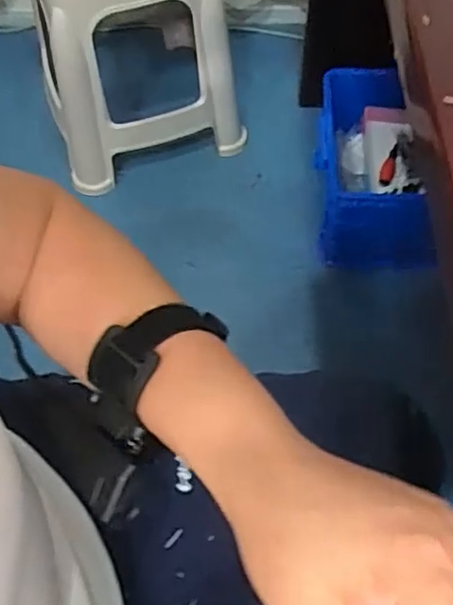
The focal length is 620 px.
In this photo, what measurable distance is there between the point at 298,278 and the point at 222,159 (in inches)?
12.03

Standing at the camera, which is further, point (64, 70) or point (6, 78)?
point (6, 78)

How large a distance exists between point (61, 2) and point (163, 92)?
61.3 centimetres

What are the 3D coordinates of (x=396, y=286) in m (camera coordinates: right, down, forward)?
(0.328, -0.035, 1.210)

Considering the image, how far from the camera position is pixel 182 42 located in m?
1.356

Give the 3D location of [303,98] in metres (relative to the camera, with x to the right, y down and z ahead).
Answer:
(0.172, -0.457, 1.354)

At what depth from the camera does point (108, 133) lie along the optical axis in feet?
3.688

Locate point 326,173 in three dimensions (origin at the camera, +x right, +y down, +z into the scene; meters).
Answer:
(0.175, -0.227, 1.070)

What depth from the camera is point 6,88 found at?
1449mm

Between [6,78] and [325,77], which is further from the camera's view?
[6,78]

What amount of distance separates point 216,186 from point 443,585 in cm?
115.4

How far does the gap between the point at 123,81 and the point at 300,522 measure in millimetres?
1498

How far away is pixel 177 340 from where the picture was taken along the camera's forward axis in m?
0.299

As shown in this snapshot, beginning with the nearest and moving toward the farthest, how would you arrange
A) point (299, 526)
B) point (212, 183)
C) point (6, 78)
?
1. point (299, 526)
2. point (212, 183)
3. point (6, 78)

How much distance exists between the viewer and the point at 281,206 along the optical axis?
1.297 m

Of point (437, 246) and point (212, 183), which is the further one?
point (212, 183)

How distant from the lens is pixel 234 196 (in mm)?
1312

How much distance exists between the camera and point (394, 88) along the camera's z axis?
106.7 cm

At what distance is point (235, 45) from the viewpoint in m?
1.447

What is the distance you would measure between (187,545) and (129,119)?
885 mm

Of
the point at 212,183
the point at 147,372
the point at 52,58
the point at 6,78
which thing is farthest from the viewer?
the point at 6,78

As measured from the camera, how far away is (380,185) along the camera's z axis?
3.444 ft
